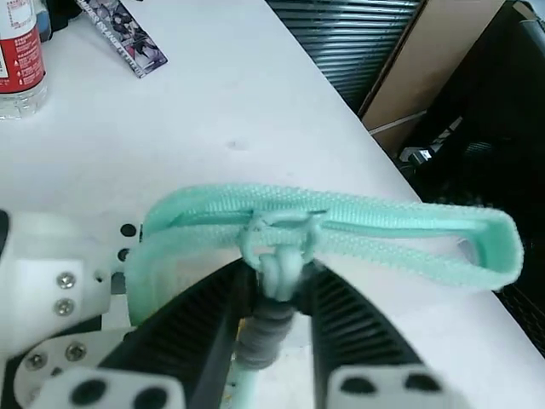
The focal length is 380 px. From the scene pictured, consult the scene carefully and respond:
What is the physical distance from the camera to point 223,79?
0.511m

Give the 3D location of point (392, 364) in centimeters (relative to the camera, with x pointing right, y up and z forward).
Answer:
(2.5, -3.6, 8.7)

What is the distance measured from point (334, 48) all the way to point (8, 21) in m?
0.930

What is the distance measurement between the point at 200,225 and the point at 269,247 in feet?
0.084

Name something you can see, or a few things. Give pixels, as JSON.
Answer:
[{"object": "clear plastic bottle", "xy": [16, 60]}]

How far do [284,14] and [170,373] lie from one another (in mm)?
946

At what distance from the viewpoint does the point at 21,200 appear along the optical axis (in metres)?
0.326

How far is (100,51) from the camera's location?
0.452 metres

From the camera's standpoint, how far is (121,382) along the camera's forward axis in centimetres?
7.5

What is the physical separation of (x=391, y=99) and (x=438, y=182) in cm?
65.5

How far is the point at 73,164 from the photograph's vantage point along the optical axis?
0.362 meters

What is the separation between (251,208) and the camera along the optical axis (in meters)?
0.137

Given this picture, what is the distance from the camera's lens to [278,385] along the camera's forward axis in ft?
1.067

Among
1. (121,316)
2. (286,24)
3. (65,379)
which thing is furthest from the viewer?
(286,24)

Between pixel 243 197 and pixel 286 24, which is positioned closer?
pixel 243 197

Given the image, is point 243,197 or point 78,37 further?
point 78,37

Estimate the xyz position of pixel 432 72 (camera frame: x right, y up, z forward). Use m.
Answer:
(0.500, 0.440, 1.277)

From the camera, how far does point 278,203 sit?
137 millimetres
